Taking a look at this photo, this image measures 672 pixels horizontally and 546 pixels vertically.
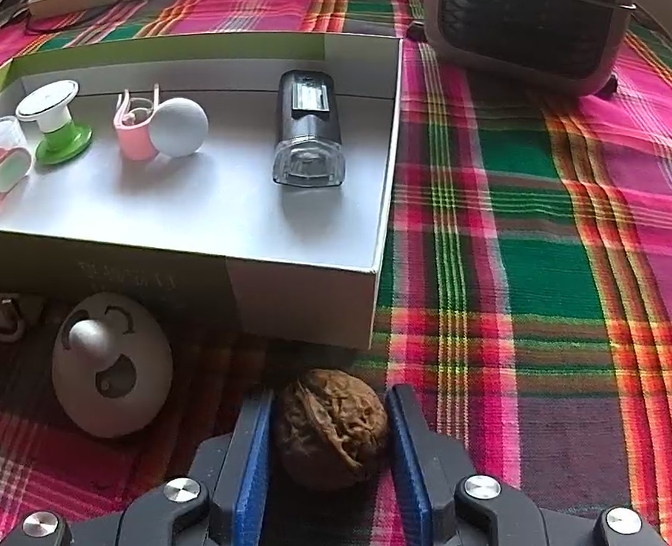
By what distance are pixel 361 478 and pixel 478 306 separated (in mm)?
71

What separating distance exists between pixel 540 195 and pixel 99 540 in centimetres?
19.0

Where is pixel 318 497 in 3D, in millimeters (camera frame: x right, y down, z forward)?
(-4, 57, 111)

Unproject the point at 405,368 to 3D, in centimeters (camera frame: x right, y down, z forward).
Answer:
(2.0, 2.8, 13.6)

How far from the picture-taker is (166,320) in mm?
142

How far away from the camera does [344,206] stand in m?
0.175

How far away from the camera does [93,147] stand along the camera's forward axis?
207mm

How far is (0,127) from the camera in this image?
0.198 metres

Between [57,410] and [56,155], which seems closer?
[57,410]

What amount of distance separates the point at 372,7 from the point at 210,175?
0.784 feet

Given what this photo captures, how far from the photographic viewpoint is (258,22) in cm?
30.9

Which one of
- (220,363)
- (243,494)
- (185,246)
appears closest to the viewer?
(243,494)

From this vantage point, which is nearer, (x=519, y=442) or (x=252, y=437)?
(x=252, y=437)

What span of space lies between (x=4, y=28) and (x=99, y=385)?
0.541 m

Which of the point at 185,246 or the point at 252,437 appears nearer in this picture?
the point at 252,437

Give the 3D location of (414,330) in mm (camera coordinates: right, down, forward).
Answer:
(24, 18, 144)

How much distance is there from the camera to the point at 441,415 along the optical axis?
0.412 feet

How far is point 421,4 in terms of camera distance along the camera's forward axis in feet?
1.123

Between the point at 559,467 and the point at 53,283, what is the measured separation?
165mm

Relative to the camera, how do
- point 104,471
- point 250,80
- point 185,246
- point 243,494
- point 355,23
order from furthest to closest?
point 355,23, point 250,80, point 185,246, point 104,471, point 243,494

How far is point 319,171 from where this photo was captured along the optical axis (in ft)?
0.579

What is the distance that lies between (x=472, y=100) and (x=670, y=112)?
0.503 feet

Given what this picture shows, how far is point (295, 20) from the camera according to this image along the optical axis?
0.309 metres
